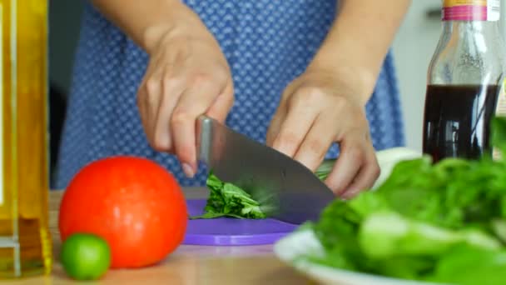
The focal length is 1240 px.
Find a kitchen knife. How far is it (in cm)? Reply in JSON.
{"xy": [261, 173], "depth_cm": 117.7}
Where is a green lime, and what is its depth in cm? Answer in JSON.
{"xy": [85, 256], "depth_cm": 90.6}
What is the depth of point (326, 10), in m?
1.650
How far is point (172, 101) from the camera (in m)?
1.262
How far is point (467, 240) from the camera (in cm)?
77.9
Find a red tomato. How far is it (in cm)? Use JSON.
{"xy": [126, 209], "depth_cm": 94.6}
